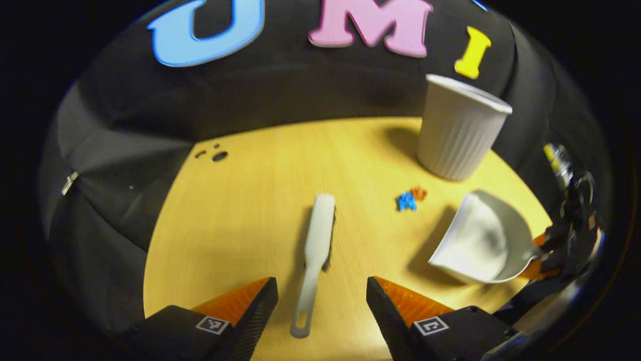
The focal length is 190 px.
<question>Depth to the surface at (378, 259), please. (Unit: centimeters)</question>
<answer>Roughly 27.9 centimeters.</answer>
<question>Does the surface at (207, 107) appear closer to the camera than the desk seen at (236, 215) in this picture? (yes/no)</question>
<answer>No.</answer>
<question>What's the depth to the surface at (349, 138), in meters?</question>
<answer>Roughly 0.555 meters.</answer>
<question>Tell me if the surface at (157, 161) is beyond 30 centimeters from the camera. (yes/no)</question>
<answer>Yes.</answer>
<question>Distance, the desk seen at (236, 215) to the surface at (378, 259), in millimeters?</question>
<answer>Roughly 289 millimeters.</answer>
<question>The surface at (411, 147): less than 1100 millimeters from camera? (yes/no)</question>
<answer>Yes.</answer>
